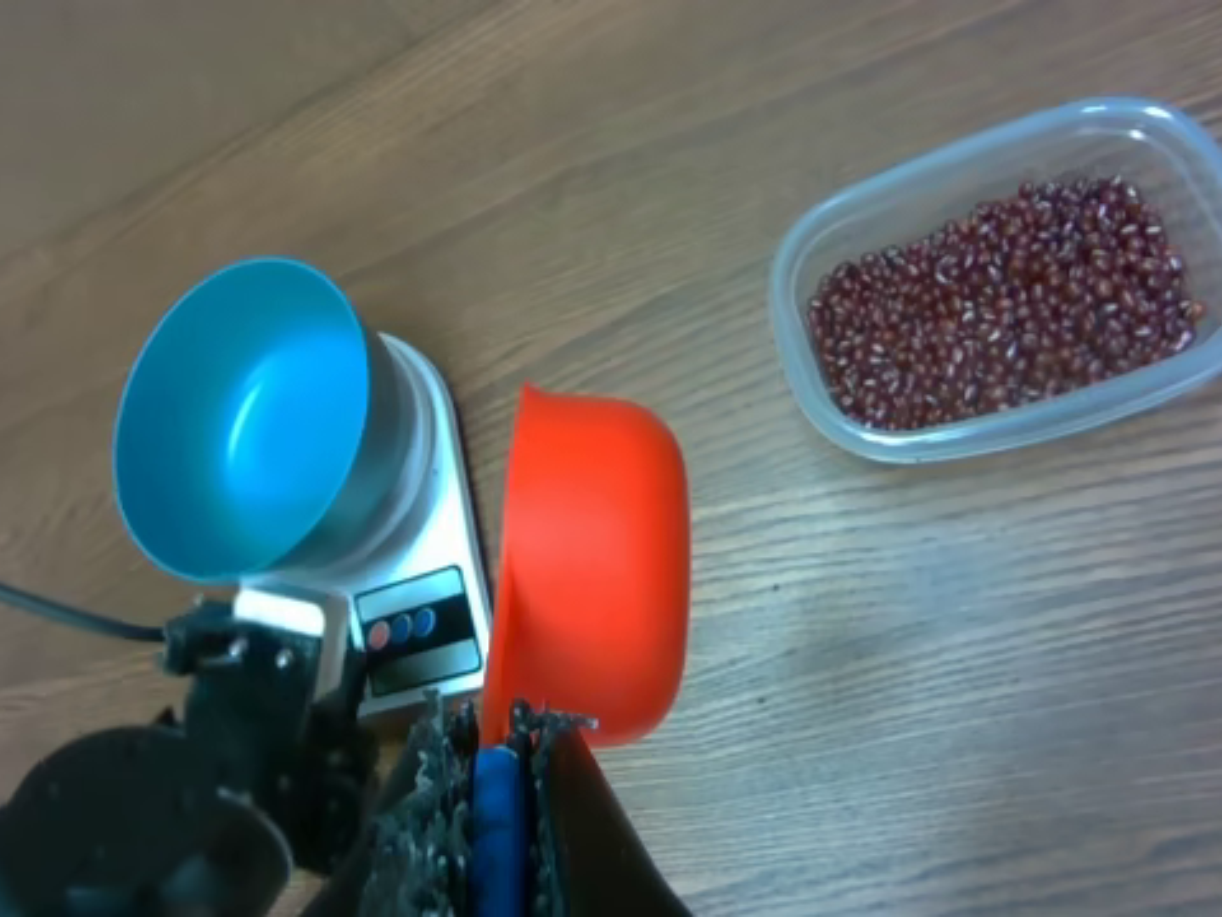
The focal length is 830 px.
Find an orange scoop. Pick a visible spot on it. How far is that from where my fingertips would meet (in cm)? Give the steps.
Where the fingertips would meet: at (521, 758), depth ≈ 9.5 cm
Orange scoop: at (589, 645), depth ≈ 11.4 cm
Forward = object depth − fingertip depth = 11.4 − 9.5 = 1.9 cm
Right of the fingertips ≈ 0.9 cm
Down from the fingertips ≈ -0.9 cm
Distance = √(forward² + right² + down²) = √(1.9² + 0.9² + (-0.9)²) = 2.3 cm
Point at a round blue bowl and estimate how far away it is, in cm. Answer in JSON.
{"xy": [260, 444], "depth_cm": 48.3}
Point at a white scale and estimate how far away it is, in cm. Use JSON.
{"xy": [403, 599], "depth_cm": 44.2}
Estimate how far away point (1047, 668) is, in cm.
33.1
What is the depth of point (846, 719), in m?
0.358
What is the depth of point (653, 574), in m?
0.116
